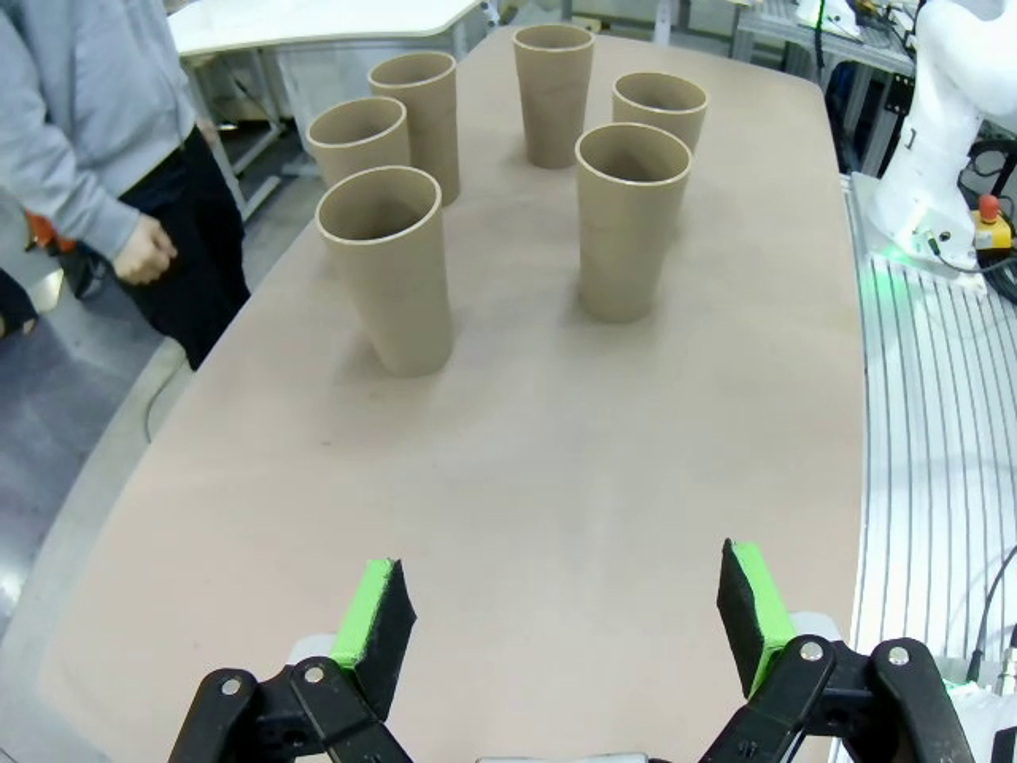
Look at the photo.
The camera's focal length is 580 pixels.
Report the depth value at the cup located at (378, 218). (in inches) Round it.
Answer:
17 in
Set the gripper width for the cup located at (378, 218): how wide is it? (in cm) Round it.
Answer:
7 cm
